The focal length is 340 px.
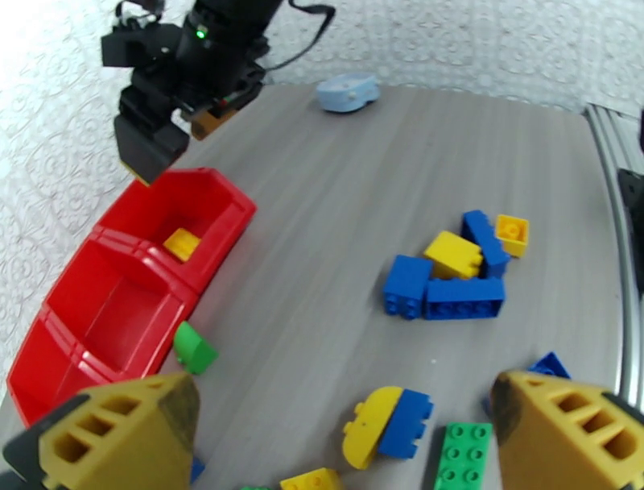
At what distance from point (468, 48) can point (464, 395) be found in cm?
57.1

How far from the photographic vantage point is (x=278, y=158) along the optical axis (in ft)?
1.552

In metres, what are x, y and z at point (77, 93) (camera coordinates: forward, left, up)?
(0.371, 0.422, 0.229)

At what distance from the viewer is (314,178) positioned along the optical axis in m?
0.423

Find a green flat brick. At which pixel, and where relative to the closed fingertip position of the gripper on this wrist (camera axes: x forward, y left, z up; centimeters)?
(461,452), offset (8.1, -7.8, -9.3)

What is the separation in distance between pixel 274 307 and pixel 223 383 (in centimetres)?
8.7

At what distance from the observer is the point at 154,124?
19.0 cm

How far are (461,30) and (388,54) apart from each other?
16.3cm

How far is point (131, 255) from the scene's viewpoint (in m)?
0.275

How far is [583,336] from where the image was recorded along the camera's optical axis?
21.8cm

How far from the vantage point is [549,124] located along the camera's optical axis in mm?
419

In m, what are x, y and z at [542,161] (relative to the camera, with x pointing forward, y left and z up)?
(0.367, -0.264, 0.094)

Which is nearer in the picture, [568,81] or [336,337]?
[336,337]

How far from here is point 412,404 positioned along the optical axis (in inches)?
7.67

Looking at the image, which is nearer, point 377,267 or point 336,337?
point 336,337

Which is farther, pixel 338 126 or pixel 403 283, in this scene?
pixel 338 126

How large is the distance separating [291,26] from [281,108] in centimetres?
22.9

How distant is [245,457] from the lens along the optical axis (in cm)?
21.2
